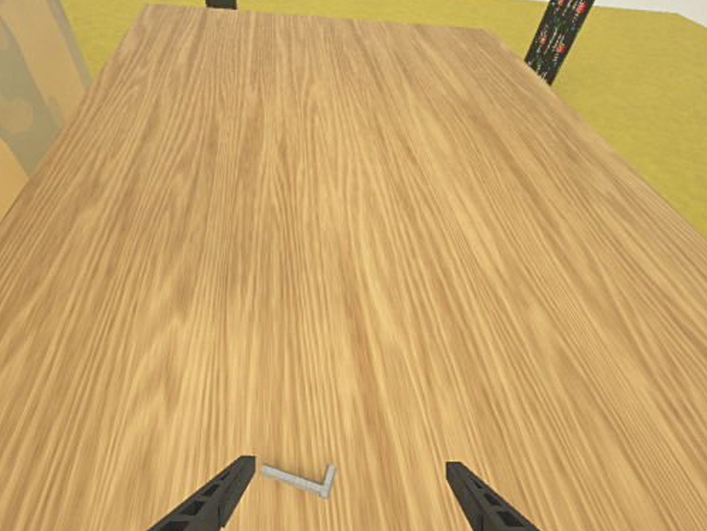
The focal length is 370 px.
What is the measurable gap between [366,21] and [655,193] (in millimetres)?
784

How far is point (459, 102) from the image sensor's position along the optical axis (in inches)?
29.13

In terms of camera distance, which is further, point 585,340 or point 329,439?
point 585,340

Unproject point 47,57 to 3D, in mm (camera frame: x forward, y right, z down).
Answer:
(824, -679, -458)

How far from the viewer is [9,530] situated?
0.741ft

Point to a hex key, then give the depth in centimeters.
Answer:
(302, 482), 26.1 centimeters

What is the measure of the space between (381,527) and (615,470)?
0.203 meters

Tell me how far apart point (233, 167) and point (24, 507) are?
0.416m

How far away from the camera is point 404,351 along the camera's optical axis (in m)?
0.355

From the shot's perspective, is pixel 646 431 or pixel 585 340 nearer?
pixel 646 431

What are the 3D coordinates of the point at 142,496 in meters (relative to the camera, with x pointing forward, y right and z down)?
(0.248, -0.151, 0.165)

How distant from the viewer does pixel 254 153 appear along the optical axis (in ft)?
1.792

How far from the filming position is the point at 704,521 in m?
0.286

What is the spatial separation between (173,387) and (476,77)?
0.845 m

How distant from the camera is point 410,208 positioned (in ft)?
1.651

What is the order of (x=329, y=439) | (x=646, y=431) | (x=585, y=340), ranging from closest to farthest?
(x=329, y=439)
(x=646, y=431)
(x=585, y=340)

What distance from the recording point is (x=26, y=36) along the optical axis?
2.486 ft

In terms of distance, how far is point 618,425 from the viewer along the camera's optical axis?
33.1 cm
